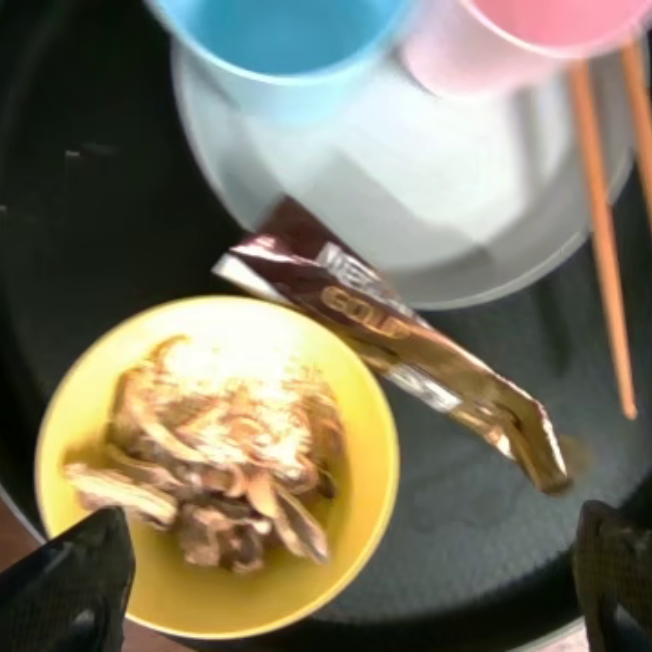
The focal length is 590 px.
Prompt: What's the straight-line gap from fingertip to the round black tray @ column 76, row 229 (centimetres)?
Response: 19.2 cm

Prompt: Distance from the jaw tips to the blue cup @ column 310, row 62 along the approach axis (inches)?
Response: 4.2 in

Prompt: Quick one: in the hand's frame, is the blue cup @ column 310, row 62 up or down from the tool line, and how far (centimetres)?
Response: up: 6.7 cm

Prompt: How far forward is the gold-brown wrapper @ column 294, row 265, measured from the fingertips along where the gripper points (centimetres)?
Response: 12.5 cm

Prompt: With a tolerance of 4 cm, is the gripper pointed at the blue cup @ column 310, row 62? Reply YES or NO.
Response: NO

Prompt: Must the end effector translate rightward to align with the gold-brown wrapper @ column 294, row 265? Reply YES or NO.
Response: NO

